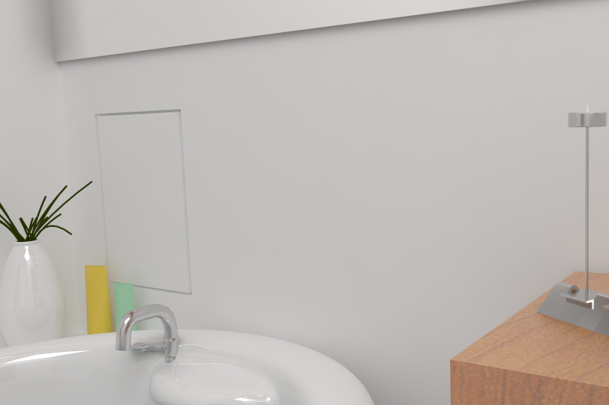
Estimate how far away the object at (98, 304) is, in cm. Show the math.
Endpoints: (97, 265), (100, 333)
True size ~ 13.2 cm
Size in the image = sqrt((100 - 97)**2 + (333 - 265)**2) = 68 px
Focal length ~ 670 px
Depth = focal length * true size / size in the image = 670 * 13.2 / 68 = 130.1 cm
